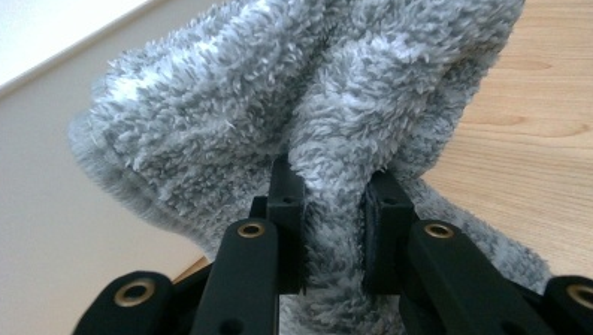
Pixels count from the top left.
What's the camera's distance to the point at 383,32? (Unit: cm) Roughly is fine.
The depth is 8 cm.
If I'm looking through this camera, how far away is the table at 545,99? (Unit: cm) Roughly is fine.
I'd estimate 22 cm.
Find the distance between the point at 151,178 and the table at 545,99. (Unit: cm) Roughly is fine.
About 25 cm, straight-line.
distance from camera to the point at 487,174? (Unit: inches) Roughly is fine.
The camera is 8 in from the point at 487,174.
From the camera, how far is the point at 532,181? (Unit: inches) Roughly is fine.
The camera is 7 in from the point at 532,181.
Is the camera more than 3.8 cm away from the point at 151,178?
Yes.
